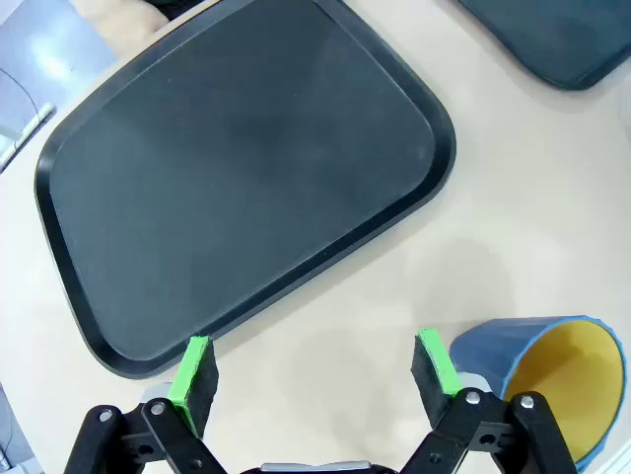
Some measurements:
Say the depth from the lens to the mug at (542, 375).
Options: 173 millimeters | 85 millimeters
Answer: 173 millimeters
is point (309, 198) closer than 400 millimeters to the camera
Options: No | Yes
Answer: Yes
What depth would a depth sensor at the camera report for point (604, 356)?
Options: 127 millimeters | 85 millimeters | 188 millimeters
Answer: 127 millimeters
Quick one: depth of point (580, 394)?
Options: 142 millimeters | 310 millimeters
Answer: 142 millimeters
